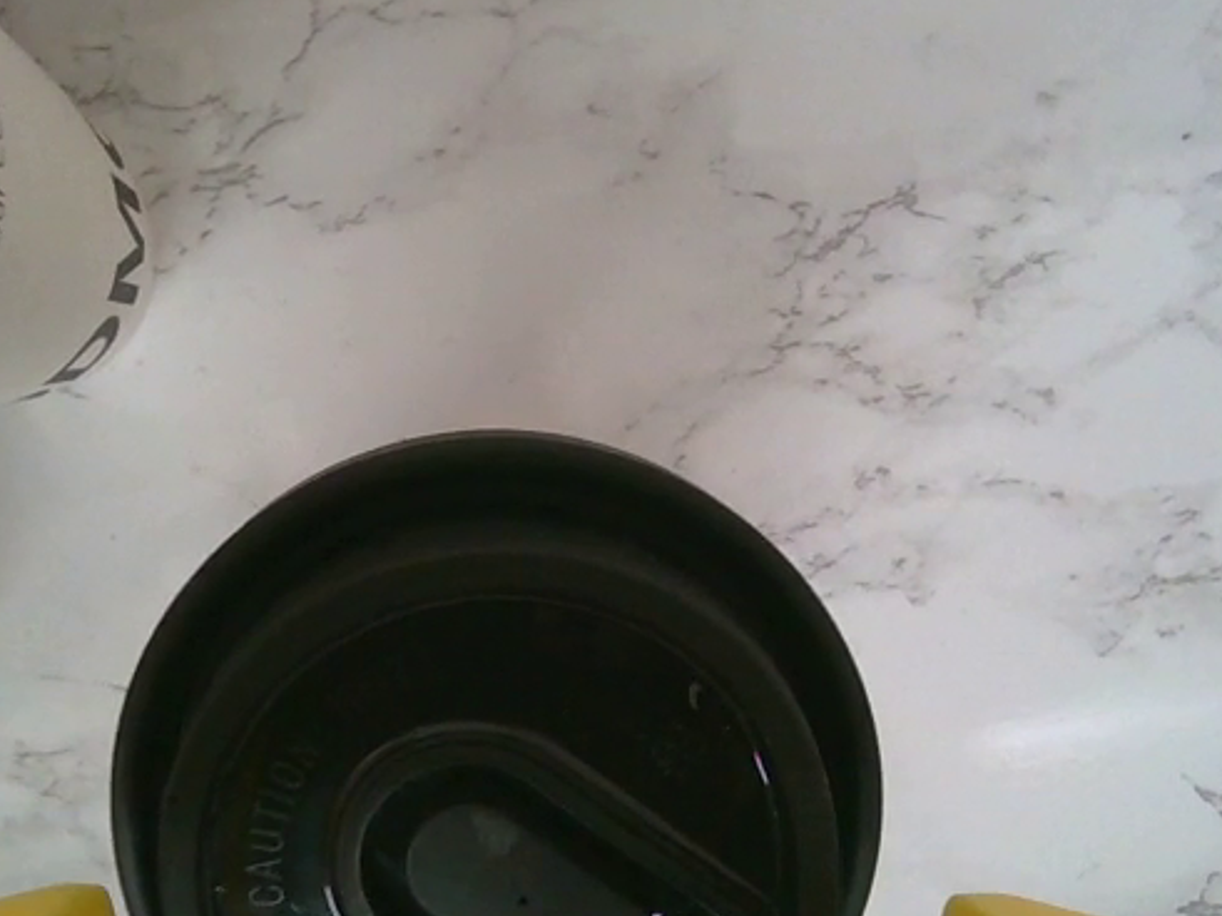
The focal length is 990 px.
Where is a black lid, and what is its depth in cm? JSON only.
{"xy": [499, 762], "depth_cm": 9.8}
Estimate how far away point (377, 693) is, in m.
0.10
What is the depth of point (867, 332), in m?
0.22
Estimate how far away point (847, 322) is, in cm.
22.0
